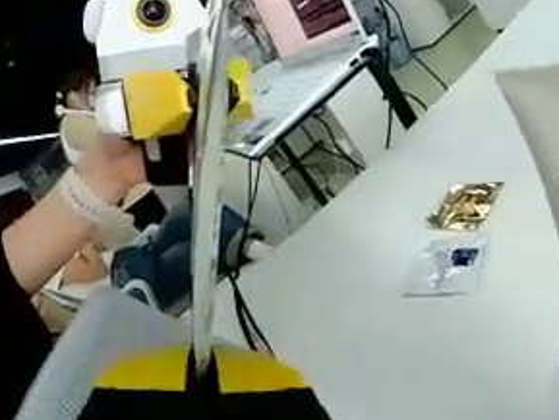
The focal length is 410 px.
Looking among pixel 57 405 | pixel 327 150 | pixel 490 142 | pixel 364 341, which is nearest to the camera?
pixel 57 405

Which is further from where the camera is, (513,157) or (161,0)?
(513,157)

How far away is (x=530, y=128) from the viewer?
88 mm

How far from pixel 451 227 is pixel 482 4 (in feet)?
9.760

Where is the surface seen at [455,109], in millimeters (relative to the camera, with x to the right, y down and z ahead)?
(250, -131, 522)

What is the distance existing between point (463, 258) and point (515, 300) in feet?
0.244

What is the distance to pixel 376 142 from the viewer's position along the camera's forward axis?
213.2cm

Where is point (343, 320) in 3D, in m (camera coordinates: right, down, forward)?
(0.057, 0.096, 0.346)

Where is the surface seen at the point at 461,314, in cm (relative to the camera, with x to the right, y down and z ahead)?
(13.2, 7.6, 26.6)

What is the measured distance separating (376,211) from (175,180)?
0.259 meters

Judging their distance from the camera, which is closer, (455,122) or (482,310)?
(482,310)

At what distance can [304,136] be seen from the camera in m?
2.123

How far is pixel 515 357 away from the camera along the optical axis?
0.678ft

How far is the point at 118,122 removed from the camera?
0.590 feet

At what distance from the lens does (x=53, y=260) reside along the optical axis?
12.22 inches

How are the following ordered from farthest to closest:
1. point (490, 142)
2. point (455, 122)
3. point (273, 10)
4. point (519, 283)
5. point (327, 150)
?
point (327, 150) > point (273, 10) > point (455, 122) > point (490, 142) > point (519, 283)

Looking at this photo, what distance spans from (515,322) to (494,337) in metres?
0.017

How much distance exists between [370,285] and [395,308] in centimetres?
4.8

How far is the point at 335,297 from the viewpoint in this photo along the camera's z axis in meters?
0.379

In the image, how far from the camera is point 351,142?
81.77 inches

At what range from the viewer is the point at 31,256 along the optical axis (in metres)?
0.304

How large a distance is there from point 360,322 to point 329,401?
7.6 centimetres
